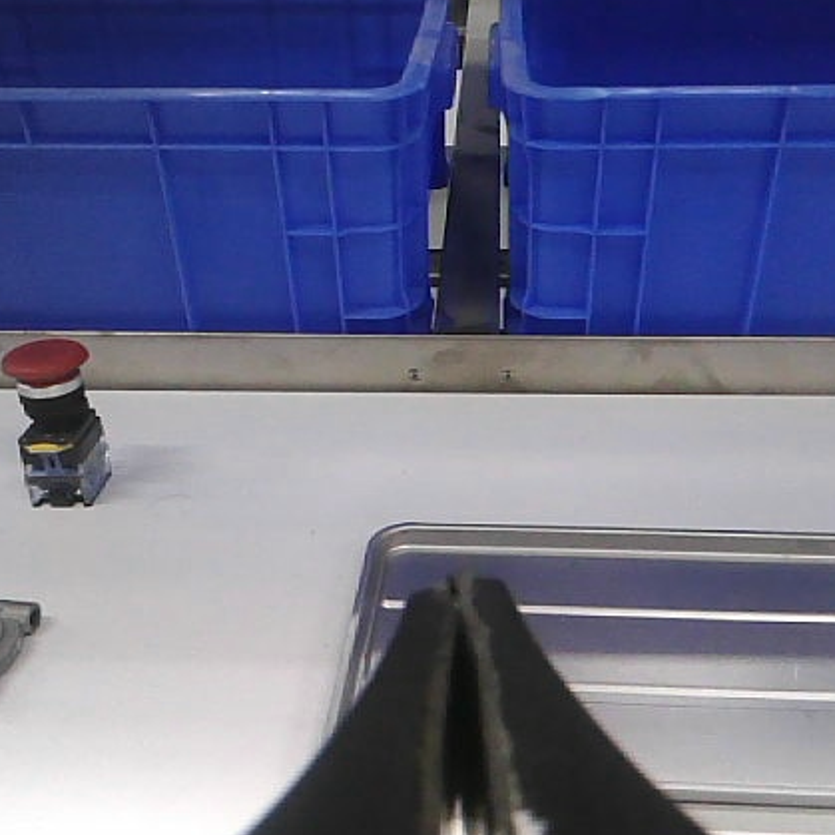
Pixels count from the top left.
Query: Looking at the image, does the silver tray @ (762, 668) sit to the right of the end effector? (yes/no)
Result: Yes.
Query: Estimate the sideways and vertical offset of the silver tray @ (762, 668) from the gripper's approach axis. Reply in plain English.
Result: To center the silver tray @ (762, 668) on the tool axis, the gripper moves 11.7 centimetres right and 15.8 centimetres down.
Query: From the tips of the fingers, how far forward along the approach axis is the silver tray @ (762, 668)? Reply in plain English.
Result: The fingertips would draw level with the silver tray @ (762, 668) after a forward move of 21.5 centimetres.
